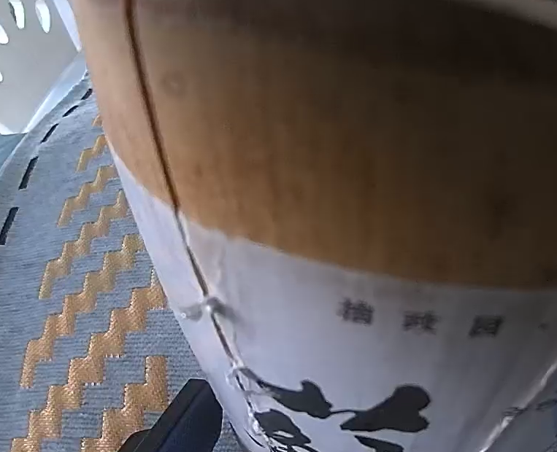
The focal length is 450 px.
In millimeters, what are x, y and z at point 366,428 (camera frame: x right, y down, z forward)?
(13, 31, 64)

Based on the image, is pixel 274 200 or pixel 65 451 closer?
pixel 274 200

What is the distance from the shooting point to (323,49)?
0.029 metres

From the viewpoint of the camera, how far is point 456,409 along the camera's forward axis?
55 millimetres

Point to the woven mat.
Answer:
[98,283]

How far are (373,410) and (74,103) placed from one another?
298 millimetres

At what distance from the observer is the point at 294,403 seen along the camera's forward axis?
0.066 meters

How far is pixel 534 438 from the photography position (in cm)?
6.5

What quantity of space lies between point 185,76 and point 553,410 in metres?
0.068

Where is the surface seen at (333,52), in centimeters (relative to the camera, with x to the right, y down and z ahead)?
(0.3, -1.2, 2.9)

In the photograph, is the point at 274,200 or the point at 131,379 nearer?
the point at 274,200

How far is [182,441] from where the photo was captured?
0.316 feet

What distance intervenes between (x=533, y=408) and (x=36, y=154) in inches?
10.21

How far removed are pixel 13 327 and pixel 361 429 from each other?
0.767 feet

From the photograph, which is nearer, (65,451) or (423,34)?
(423,34)

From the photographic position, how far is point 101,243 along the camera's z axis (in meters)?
0.255

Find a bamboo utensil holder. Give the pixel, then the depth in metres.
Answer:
(433,181), 0.033 metres

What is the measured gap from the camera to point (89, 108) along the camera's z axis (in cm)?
27.0

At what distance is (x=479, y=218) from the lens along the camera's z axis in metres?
0.034
